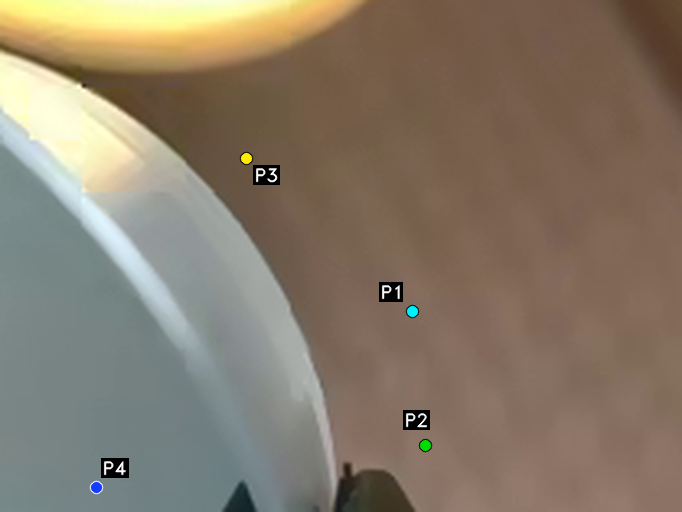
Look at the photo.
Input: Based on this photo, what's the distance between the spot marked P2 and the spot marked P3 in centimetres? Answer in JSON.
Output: {"estimate_cm": 8.6}
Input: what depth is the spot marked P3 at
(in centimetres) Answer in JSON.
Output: {"estimate_cm": 27.3}
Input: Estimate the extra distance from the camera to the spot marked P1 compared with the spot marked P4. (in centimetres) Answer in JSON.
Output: {"estimate_cm": 15.0}
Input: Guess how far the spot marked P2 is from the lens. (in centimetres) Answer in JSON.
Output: {"estimate_cm": 27.4}
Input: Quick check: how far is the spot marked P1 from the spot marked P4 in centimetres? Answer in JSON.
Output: {"estimate_cm": 15.8}
